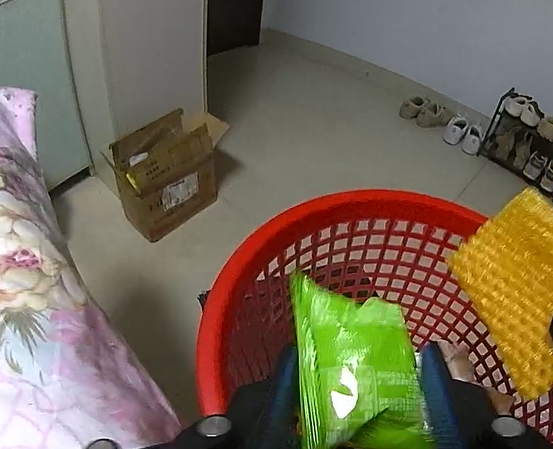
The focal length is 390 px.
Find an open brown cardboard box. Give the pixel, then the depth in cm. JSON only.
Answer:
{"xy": [166, 173], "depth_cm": 99.2}

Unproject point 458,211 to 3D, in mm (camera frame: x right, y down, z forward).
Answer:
(109, -9, 215)

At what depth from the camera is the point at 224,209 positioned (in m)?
1.178

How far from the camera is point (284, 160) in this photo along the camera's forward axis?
4.463 ft

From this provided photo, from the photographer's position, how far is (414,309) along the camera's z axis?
0.257 m

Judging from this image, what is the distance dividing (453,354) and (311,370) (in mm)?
175

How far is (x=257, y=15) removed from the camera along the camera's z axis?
7.047 feet

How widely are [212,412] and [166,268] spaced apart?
92.8 centimetres

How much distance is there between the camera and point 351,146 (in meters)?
1.452

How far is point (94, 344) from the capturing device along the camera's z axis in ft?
0.507

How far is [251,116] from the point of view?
157.2 cm

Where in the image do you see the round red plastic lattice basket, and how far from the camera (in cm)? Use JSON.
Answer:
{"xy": [358, 232], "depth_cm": 22.9}

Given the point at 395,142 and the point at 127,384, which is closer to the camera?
the point at 127,384

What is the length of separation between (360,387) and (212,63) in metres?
2.142

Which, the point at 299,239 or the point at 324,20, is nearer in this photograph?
the point at 299,239

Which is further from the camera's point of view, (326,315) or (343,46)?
(343,46)

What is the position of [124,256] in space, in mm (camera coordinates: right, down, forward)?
(-435, 80, 1039)

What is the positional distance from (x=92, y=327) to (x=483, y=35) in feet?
5.922

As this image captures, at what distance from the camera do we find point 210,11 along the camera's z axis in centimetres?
190.5
